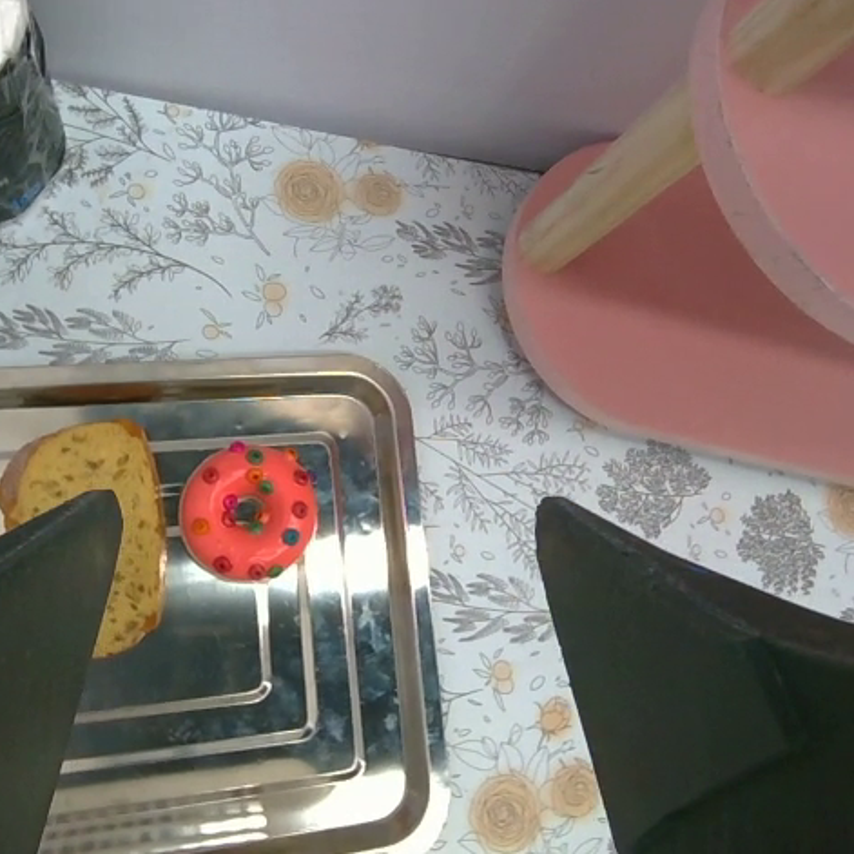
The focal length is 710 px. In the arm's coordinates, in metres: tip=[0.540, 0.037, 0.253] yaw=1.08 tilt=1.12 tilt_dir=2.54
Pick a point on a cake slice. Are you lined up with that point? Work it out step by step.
Cake slice: at (95, 456)
Spot straight below the gripper: (243, 555)
Offset right in the picture ~ -0.071 m
Offset up in the picture ~ 0.046 m
Picture right, in the arm's axes = (cos(yaw), sin(yaw)) = (cos(1.08), sin(1.08)) = (0.471, 0.882)
Picture up, in the arm's axes = (-sin(yaw), cos(yaw)) = (-0.882, 0.471)
Move = offset right * picture right + offset up * picture up = -0.071 * (0.471, 0.882) + 0.046 * (-0.882, 0.471) = (-0.074, -0.041) m
Target = tip + move = (0.540, 0.037) + (-0.074, -0.041) = (0.466, -0.004) m
Distance to move = sqrt((-0.074)**2 + (-0.041)**2) = 0.085 m
Lined up (within 0.02 m)? 0.085 >= 0.02, so no
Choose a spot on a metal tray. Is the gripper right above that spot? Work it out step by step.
Metal tray: at (271, 722)
Spot straight below the gripper: (243, 555)
Offset right in the picture ~ 0.019 m
Offset up in the picture ~ -0.080 m
Picture right, in the arm's axes = (cos(yaw), sin(yaw)) = (cos(1.08), sin(1.08)) = (0.471, 0.882)
Picture up, in the arm's axes = (-sin(yaw), cos(yaw)) = (-0.882, 0.471)
Move = offset right * picture right + offset up * picture up = 0.019 * (0.471, 0.882) + (-0.080) * (-0.882, 0.471) = (0.080, -0.021) m
Target = tip + move = (0.540, 0.037) + (0.080, -0.021) = (0.620, 0.016) m
Distance to move = sqrt(0.080**2 + (-0.021)**2) = 0.083 m
Lined up (within 0.02 m)? 0.083 >= 0.02, so no
